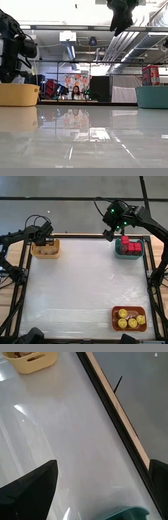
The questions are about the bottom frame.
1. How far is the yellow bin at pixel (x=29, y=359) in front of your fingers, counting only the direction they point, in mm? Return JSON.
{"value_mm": 344}
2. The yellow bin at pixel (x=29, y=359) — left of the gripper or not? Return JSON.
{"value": true}
